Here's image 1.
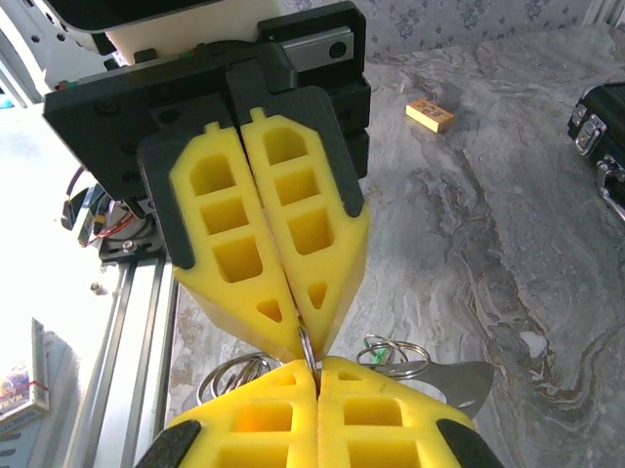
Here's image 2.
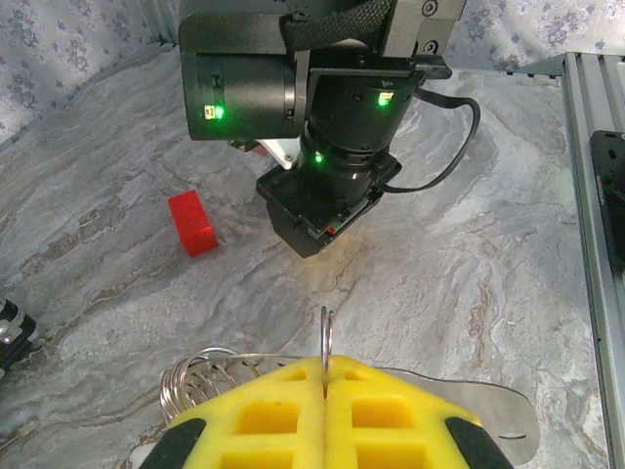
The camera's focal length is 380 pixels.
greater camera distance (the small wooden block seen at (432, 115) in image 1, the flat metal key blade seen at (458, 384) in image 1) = the small wooden block
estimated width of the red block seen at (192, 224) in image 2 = 3 cm
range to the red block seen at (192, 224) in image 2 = 36 cm
